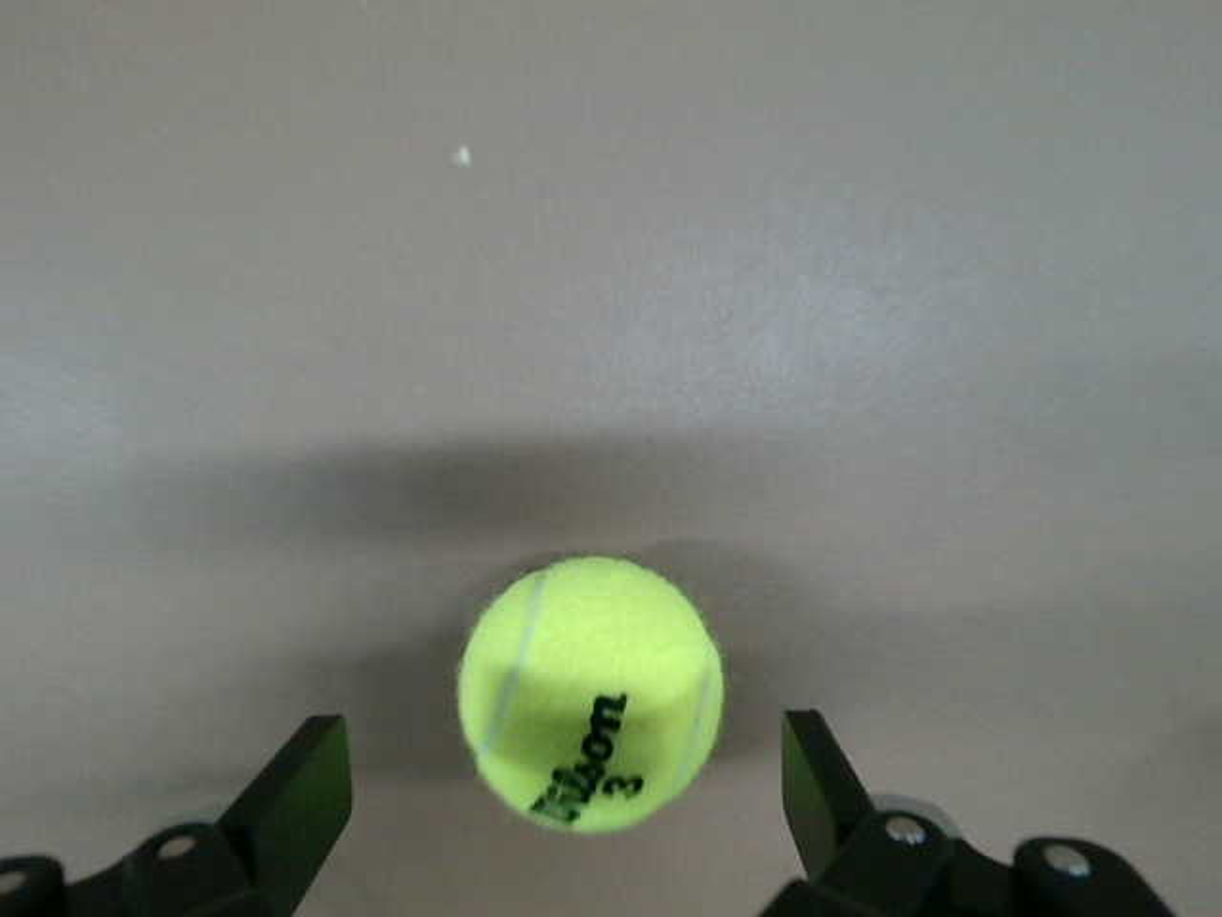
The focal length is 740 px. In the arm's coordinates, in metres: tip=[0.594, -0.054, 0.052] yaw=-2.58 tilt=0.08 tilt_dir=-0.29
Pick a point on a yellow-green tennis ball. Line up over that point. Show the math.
Yellow-green tennis ball: pixel (592, 663)
Spot straight below the gripper: (572, 706)
Gap right in the image ≈ 0.004 m
Gap up in the image ≈ 0.009 m
Image right, in the arm's axes = (cos(yaw), sin(yaw)) = (cos(-2.58), sin(-2.58)) = (-0.846, -0.533)
Image up, in the arm's axes = (-sin(yaw), cos(yaw)) = (0.533, -0.846)
Move = gap right × image right + gap up × image up = 0.004 × (-0.846, -0.533) + 0.009 × (0.533, -0.846) = (0.001, -0.010) m
Target = tip + move = (0.594, -0.054) + (0.001, -0.010) = (0.595, -0.064) m
Length of the move = √(0.001² + (-0.010)²) = 0.010 m
Lined up before the move (within 0.02 m)? 0.010 < 0.02, so yes
